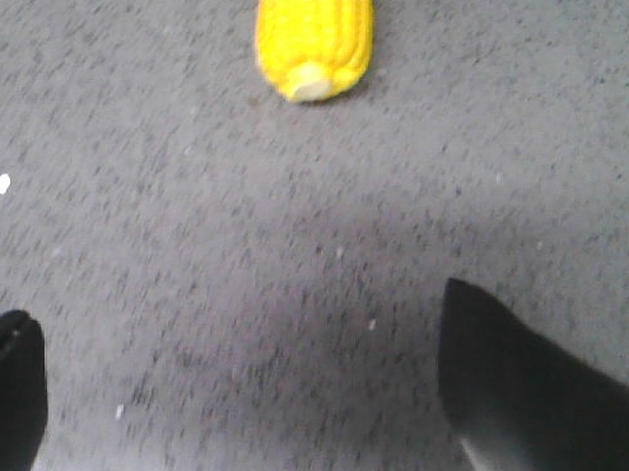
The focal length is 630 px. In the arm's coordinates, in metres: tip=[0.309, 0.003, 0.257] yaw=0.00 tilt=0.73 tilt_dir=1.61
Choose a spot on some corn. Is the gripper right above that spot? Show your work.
Corn: pixel (316, 7)
Going straight down, the gripper lands at: (262, 392)
Error right in the picture ≈ 0.027 m
Error up in the picture ≈ 0.146 m
Picture right, in the arm's axes = (cos(yaw), sin(yaw)) = (cos(0.00), sin(0.00)) = (1.000, 0.000)
Picture up, in the arm's axes = (-sin(yaw), cos(yaw)) = (0.000, 1.000)
Move = error right × picture right + error up × picture up = 0.027 × (1.000, 0.000) + 0.146 × (0.000, 1.000) = (0.027, 0.146) m
Goal = tip + move = (0.309, 0.003) + (0.027, 0.146) = (0.336, 0.149) m
Length of the move = √(0.027² + 0.146²) = 0.148 m
Lined up (within 0.02 m)? 0.148 ≥ 0.02, so no
